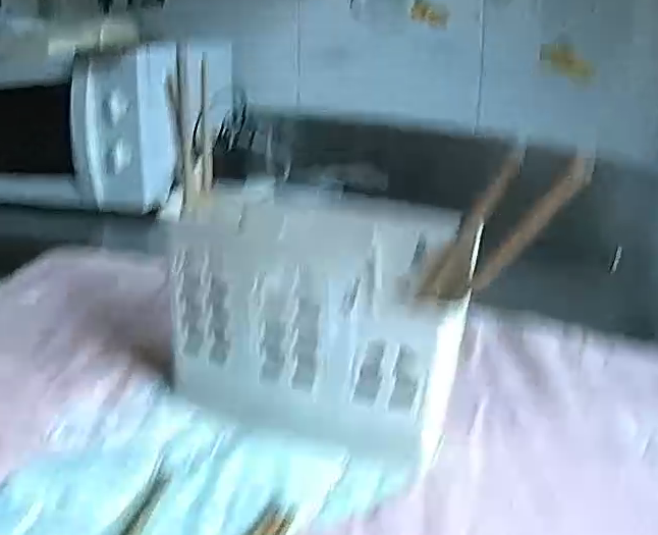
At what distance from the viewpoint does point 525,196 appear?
108.0cm

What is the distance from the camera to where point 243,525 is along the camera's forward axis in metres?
0.32

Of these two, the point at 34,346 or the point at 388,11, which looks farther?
the point at 388,11

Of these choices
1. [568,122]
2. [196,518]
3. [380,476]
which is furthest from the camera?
[568,122]

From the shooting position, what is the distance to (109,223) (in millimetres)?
881

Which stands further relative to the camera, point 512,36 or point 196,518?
point 512,36

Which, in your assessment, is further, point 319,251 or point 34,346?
point 34,346

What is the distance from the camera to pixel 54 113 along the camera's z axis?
884 millimetres

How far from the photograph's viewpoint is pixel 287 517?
329 mm

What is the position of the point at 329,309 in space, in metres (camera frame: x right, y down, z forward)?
(0.000, 0.024, 0.358)

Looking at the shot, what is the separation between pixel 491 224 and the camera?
980 millimetres

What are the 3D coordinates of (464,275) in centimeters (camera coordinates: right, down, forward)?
(7.5, 0.3, 34.1)

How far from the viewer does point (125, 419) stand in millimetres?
407

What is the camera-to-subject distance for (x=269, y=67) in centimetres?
114.3

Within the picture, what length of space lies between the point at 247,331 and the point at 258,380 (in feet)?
0.11

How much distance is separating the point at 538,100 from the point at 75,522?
0.99m

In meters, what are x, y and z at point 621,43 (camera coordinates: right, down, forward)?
(0.506, -0.403, 0.951)

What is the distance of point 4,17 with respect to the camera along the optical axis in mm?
912

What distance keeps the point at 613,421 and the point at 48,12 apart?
4.068ft

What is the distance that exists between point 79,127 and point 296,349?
2.106ft

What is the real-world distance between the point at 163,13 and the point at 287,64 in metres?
0.28

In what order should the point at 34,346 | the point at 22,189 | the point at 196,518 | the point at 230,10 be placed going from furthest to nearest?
the point at 230,10 → the point at 22,189 → the point at 34,346 → the point at 196,518

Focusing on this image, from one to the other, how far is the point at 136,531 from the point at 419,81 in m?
0.95
